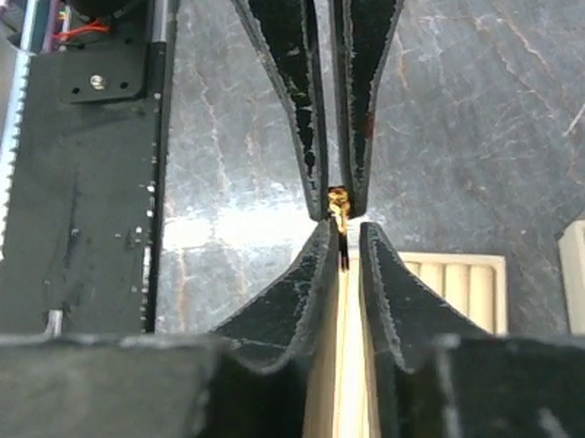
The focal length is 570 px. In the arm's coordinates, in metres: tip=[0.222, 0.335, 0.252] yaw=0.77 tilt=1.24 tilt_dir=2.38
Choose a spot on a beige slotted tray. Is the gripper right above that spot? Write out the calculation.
Beige slotted tray: pixel (467, 281)
Spot straight below the gripper: (349, 238)
Error right in the image ≈ 0.051 m
Error up in the image ≈ 0.024 m (measured in the arm's xy plane; from this camera angle, the point appears below the landing spot)
Image right, in the arm's axes = (cos(yaw), sin(yaw)) = (cos(0.77), sin(0.77)) = (0.718, 0.696)
Image up, in the arm's axes = (-sin(yaw), cos(yaw)) = (-0.696, 0.718)
Move = error right * image right + error up * image up = 0.051 * (0.718, 0.696) + 0.024 * (-0.696, 0.718) = (0.020, 0.053) m
New position = tip + move = (0.222, 0.335) + (0.020, 0.053) = (0.242, 0.388) m
Length of the move = sqrt(0.020^2 + 0.053^2) = 0.057 m
Lined up (within 0.02 m)? 0.057 >= 0.02, so no
